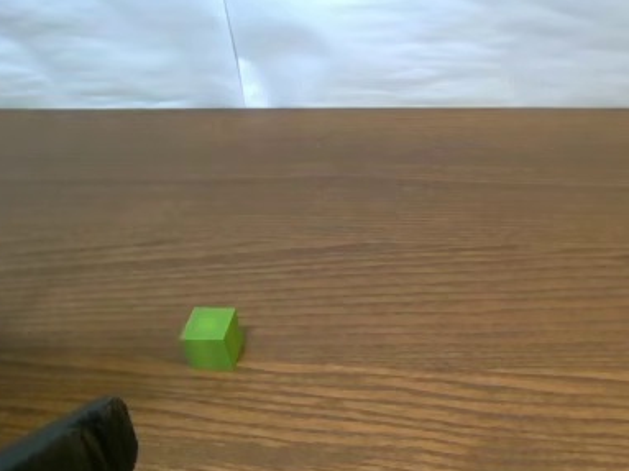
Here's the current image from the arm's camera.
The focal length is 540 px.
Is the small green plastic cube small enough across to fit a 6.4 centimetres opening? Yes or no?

yes

